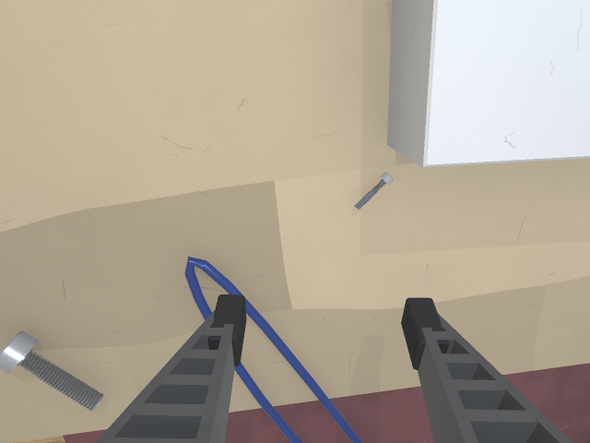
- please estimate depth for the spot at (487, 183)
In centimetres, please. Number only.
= 16.1
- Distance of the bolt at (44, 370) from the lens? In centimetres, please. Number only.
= 16.7
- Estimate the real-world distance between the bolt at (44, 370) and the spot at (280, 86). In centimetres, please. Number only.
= 14.6
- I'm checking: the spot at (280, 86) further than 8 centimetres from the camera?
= Yes.
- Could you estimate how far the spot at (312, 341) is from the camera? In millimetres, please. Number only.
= 181
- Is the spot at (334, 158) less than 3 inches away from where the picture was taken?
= No.
